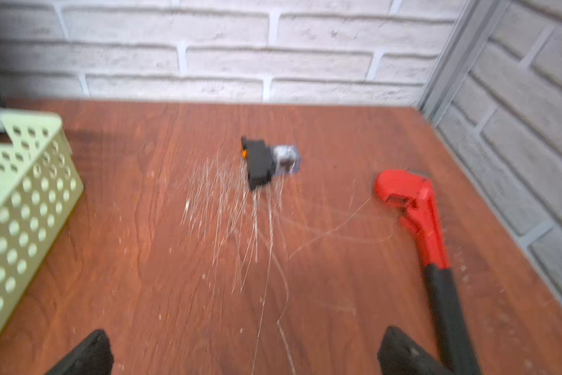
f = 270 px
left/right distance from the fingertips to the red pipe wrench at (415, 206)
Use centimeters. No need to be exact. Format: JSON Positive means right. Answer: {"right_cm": 17}
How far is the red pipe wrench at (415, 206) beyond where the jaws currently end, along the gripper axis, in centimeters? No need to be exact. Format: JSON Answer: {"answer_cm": 19}
